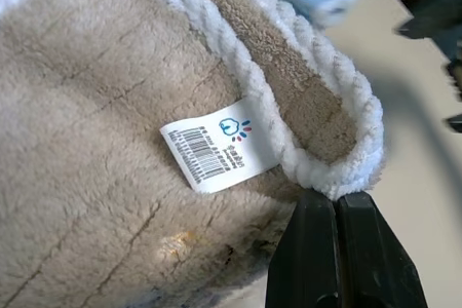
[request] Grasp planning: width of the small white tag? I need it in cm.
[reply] 3.8
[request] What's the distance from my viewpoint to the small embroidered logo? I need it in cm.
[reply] 17.5
